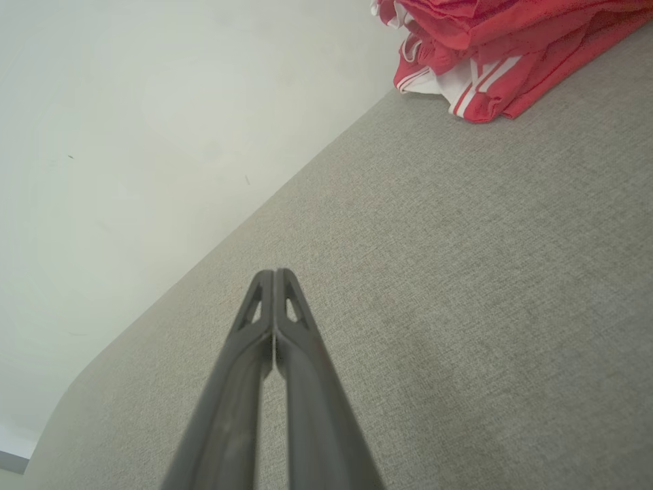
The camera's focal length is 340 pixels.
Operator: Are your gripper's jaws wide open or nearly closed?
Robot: My gripper's jaws are nearly closed, with only a narrow gap between them.
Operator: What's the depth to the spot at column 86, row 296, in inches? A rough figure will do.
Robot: Around 27 inches.
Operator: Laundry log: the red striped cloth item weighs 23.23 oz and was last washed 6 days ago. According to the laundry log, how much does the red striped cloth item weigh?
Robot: 23.23 oz
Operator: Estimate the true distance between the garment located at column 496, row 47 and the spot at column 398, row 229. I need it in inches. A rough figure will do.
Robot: Around 5 inches.
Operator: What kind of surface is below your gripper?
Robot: It is a flat, grey surface that looks covered in woven fabric.
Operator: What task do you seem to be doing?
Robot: I seem to be handling or folding a red and white piece of clothing.
